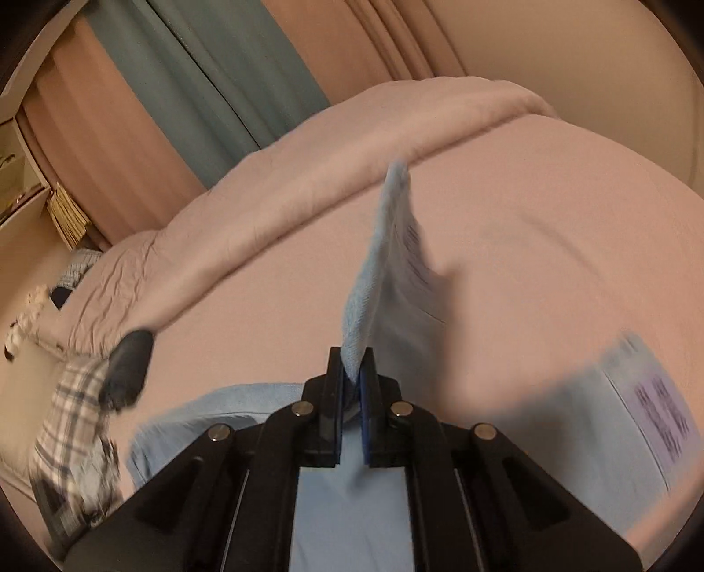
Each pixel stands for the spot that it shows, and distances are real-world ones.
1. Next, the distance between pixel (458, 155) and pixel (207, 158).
It's about 1139 millimetres.
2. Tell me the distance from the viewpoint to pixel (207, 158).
1038 millimetres, roughly.
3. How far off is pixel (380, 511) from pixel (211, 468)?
Looks like 183 millimetres.
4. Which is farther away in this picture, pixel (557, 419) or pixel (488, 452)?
Pixel (557, 419).
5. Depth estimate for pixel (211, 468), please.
I'd say 53 millimetres.
